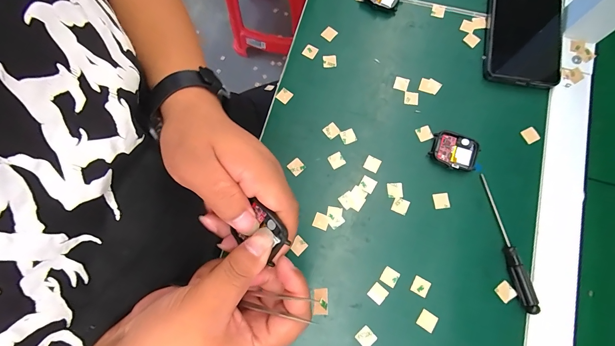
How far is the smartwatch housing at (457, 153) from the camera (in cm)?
31.1
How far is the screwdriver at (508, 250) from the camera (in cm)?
28.8
